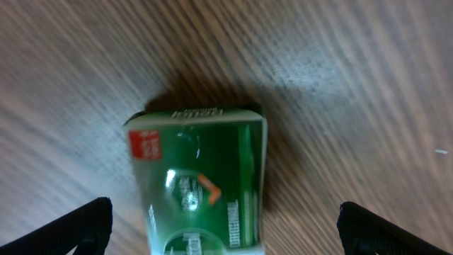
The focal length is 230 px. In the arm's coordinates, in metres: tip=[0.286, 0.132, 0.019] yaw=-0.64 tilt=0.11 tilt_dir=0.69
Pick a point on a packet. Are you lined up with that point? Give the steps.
Packet: at (197, 147)
Spot straight below the gripper: (224, 209)
Offset right in the image: about -0.011 m
Offset up in the image: about 0.029 m
Image right, in the arm's axes = (cos(yaw), sin(yaw)) = (cos(-0.64), sin(-0.64)) = (0.802, -0.597)
Image up, in the arm's axes = (-sin(yaw), cos(yaw)) = (0.597, 0.802)
Move = offset right * image right + offset up * image up = -0.011 * (0.802, -0.597) + 0.029 * (0.597, 0.802) = (0.008, 0.030) m
New position = tip + move = (0.286, 0.132) + (0.008, 0.030) = (0.294, 0.162) m
Distance to move = sqrt(0.008^2 + 0.030^2) = 0.031 m
Lined up (within 0.02 m)? 0.031 >= 0.02, so no
